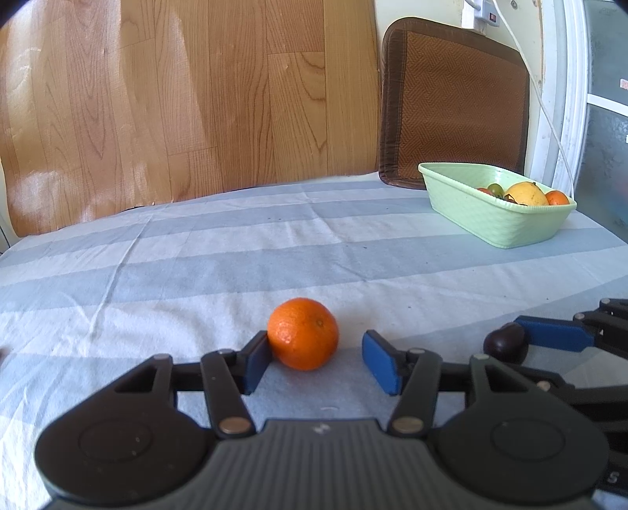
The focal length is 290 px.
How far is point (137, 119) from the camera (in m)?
0.360
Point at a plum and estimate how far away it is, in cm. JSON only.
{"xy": [505, 342], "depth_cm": 13.5}
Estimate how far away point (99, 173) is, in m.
0.382
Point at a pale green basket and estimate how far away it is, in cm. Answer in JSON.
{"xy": [491, 223], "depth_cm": 25.4}
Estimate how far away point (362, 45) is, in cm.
36.9
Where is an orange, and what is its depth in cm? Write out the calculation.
Position in the image: (302, 333)
Endpoints: (289, 299), (317, 368)
Size in pixels = √((317 − 289)² + (368 − 299)²) = 74 px
Actual size ≈ 3.8 cm
Depth = focal length × actual size ÷ size in pixels = 290 × 3.8 ÷ 74 = 14.9 cm
